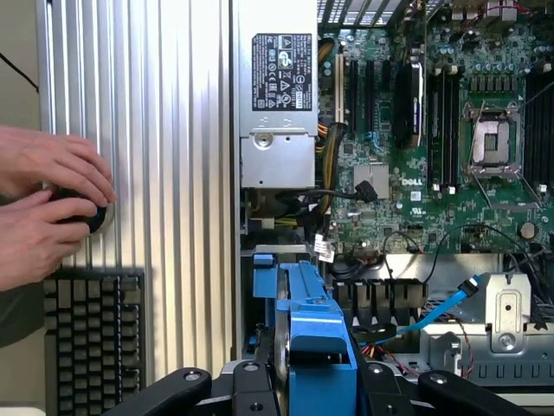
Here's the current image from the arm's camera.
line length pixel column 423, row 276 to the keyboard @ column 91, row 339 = 44.6 cm
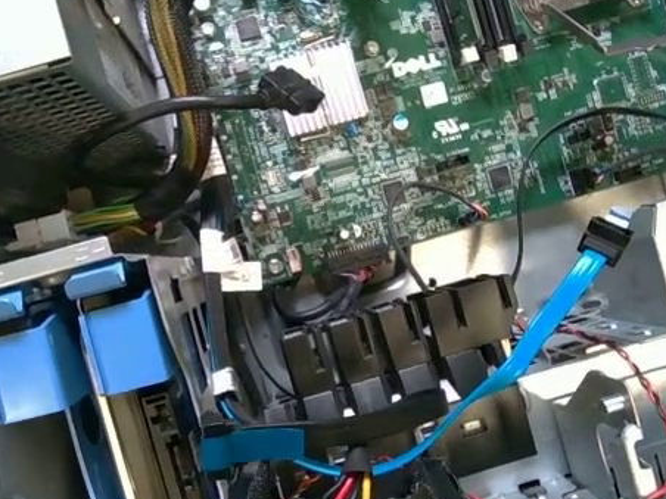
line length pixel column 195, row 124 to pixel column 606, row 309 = 21.8 cm
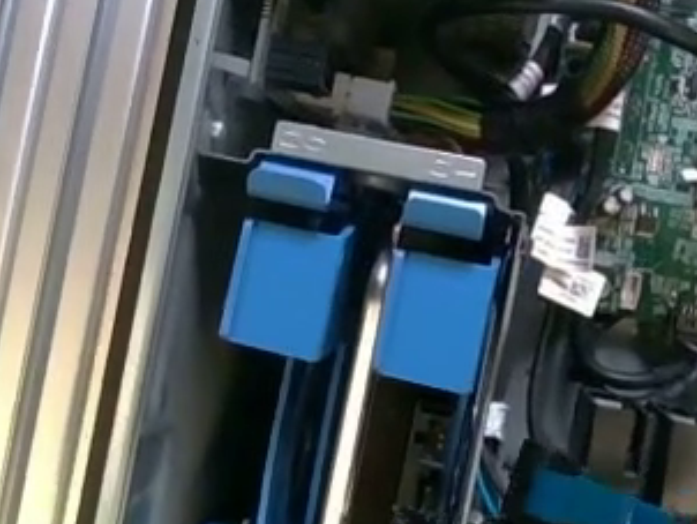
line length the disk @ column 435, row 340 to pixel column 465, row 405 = 1.6 cm
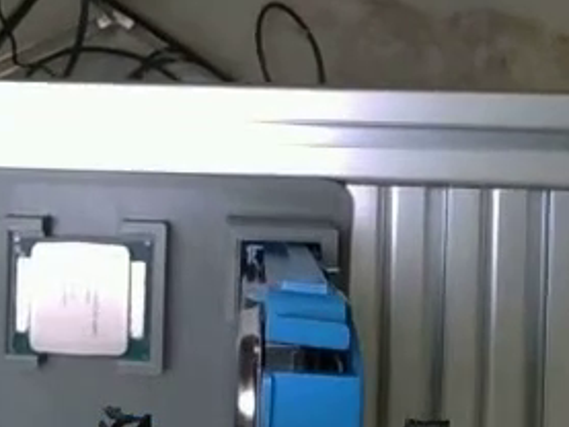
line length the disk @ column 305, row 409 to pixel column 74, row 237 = 16.6 cm
